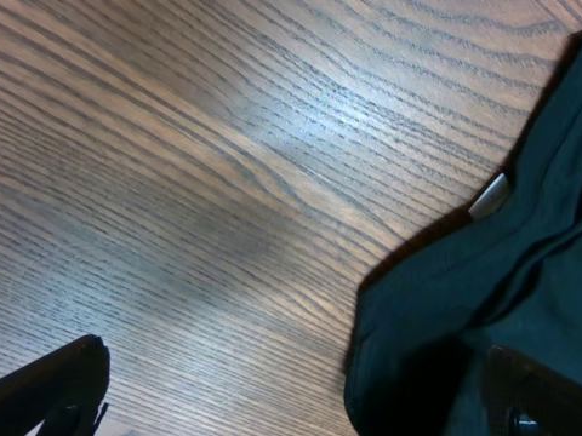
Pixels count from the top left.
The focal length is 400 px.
> Which way should I slide the picture under the crop box to centre the garment near <553, 280>, right or left?
Left.
> Placing a thin print of this photo face up on a lightbox and looking down, which side would the garment near <553, 280> appear on: right or left?
Right.
> Seen through the back of a slide of this image, which side holds the small white label near <496, 193>, right or left?
Left.
